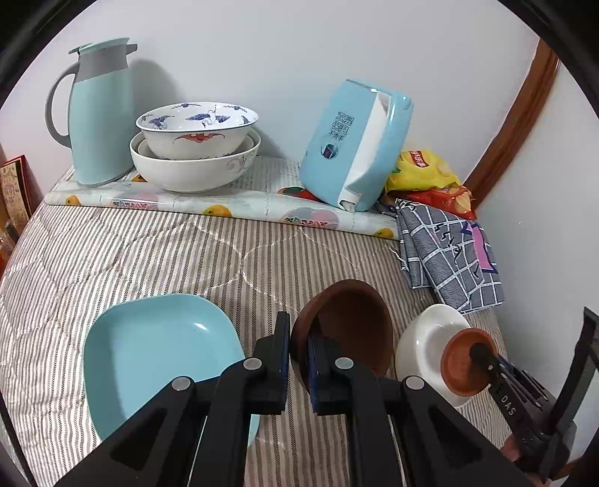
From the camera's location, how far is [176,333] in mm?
180

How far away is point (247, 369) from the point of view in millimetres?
74

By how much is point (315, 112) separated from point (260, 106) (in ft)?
0.343

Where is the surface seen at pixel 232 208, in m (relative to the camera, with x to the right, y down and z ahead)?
(-0.081, -0.067, 0.282)

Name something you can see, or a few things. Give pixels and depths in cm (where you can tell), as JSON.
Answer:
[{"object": "white plate", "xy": [427, 337], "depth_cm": 23.1}, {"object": "striped quilt", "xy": [149, 255], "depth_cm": 23.0}, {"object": "fruit-print mat", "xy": [239, 202], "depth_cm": 28.8}, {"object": "dark brown bowl", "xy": [352, 321], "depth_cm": 13.8}, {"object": "pale blue jug", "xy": [99, 112]}, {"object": "blue square plate", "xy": [157, 355], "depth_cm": 16.6}]

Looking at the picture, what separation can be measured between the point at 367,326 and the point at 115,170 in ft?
1.344

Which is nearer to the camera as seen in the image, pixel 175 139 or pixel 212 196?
pixel 175 139

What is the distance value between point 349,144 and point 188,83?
0.993 ft

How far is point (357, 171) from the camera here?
0.287 metres

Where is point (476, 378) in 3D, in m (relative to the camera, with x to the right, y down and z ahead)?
(0.181, 0.117, 0.155)

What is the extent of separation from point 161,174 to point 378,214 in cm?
32.4

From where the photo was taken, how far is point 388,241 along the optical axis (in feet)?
1.189

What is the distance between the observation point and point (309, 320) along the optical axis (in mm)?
105

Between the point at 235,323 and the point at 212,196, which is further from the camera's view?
the point at 212,196

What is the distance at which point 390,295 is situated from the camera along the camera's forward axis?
29.4cm

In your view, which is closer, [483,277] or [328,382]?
[328,382]

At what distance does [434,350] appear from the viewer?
22.5cm

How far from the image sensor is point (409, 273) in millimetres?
320
